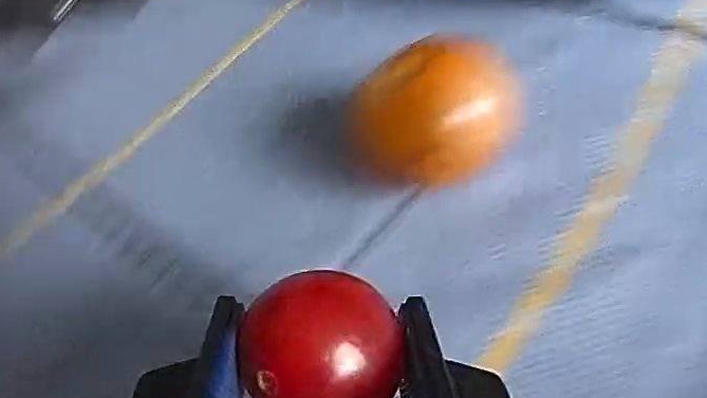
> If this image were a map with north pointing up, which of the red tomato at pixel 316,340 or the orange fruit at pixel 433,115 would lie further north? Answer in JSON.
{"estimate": "the orange fruit"}
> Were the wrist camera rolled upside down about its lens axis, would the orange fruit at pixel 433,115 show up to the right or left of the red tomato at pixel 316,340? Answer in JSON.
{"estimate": "left"}
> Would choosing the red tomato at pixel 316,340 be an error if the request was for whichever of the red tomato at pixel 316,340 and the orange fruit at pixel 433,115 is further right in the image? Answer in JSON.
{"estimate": "yes"}
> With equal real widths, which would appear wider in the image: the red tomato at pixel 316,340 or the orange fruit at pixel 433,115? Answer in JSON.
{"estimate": "the red tomato"}
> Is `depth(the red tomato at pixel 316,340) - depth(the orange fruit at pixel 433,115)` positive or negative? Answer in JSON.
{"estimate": "negative"}
